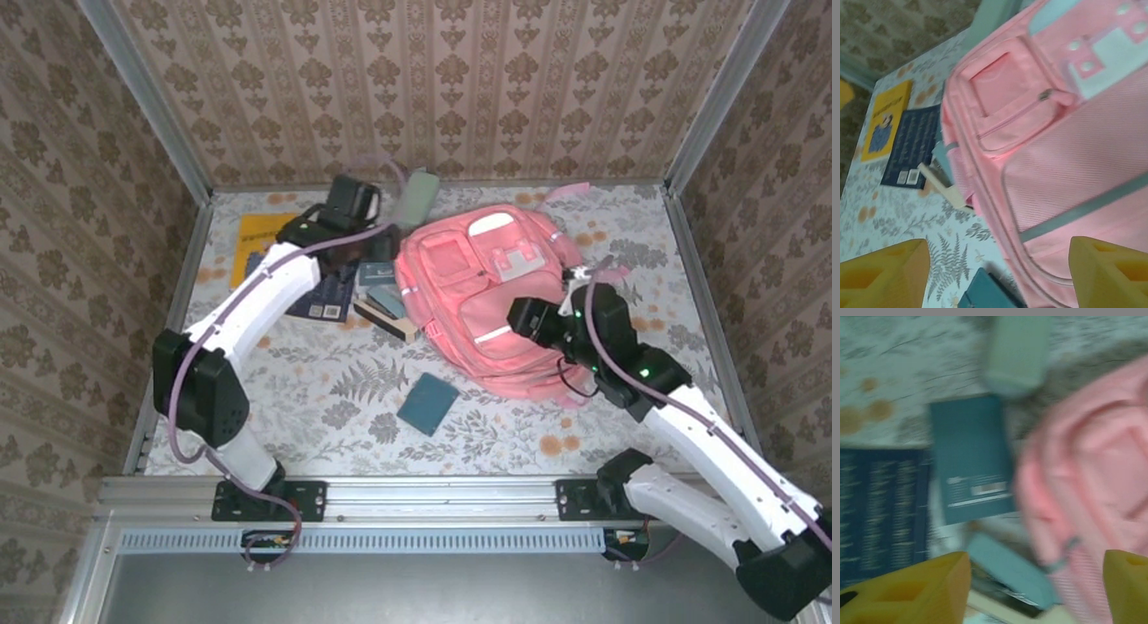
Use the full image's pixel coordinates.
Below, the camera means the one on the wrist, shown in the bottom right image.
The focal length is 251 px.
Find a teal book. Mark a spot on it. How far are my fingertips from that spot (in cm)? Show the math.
Where the fingertips would meet: at (1036, 561), depth ≈ 9.4 cm
Teal book: at (972, 467), depth ≈ 29.2 cm
Ahead = object depth - fingertip depth = 29.2 - 9.4 = 19.8 cm
Right of the fingertips ≈ -7.1 cm
Down from the fingertips ≈ -3.8 cm
Distance = sqrt(ahead^2 + right^2 + down^2) = sqrt(19.8^2 + (-7.1)^2 + (-3.8)^2) = 21.4 cm
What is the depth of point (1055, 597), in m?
0.246
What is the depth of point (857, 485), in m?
0.271
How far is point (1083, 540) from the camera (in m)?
0.221
